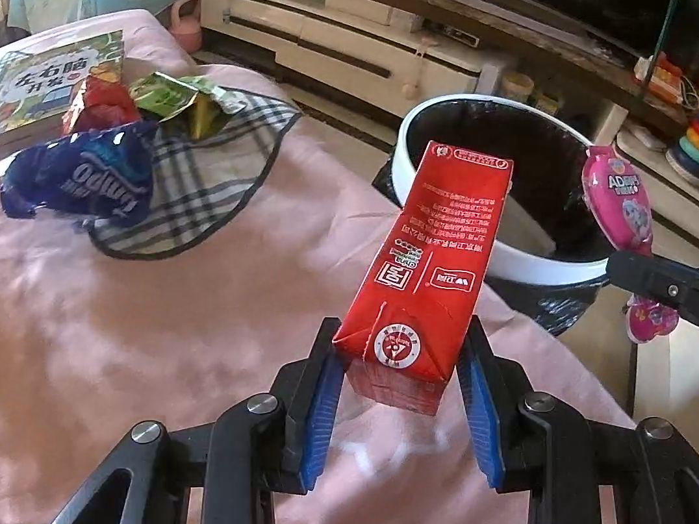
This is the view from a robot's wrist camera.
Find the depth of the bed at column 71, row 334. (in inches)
about 5.8 inches
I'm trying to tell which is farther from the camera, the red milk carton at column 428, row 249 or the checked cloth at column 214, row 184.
the checked cloth
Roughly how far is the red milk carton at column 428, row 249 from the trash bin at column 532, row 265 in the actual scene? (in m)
about 0.127 meters
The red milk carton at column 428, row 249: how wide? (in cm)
about 3.1 centimeters
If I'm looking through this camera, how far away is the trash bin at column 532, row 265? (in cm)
about 22.5 centimeters
